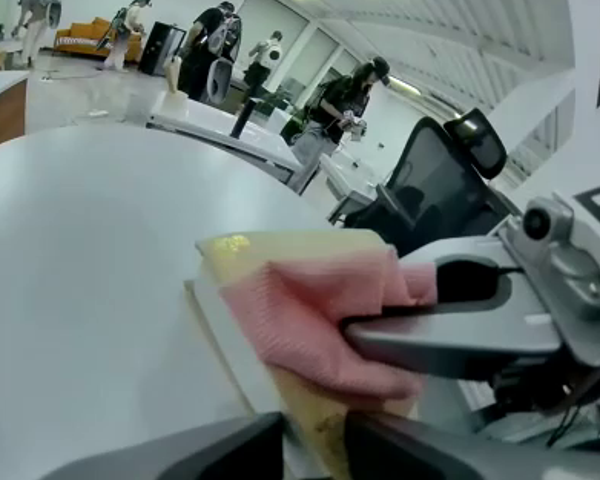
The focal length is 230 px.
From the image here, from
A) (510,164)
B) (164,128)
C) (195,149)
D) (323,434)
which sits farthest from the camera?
(510,164)

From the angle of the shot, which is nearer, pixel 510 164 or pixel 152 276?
pixel 152 276

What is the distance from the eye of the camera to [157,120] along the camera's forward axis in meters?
0.798

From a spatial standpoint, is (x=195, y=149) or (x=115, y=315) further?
(x=195, y=149)

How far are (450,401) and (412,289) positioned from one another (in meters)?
1.922

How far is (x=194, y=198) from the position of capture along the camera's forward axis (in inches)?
9.38

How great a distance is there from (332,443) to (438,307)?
0.086 m

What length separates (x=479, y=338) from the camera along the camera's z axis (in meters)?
0.076

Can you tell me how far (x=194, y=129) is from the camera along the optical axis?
0.882 metres

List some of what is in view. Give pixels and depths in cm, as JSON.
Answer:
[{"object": "cloth", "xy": [313, 313], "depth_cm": 10.8}]

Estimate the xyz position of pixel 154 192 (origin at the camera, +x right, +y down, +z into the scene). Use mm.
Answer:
(-142, -52, 213)

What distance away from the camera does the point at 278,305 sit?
0.103 meters

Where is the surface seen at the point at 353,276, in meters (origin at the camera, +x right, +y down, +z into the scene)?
(0.024, 0.016, 0.099)

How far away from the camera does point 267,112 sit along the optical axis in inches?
224.90

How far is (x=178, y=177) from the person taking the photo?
25.2 cm

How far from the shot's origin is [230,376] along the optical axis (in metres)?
0.123

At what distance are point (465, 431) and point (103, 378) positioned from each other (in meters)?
2.089

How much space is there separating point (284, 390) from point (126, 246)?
15.3cm
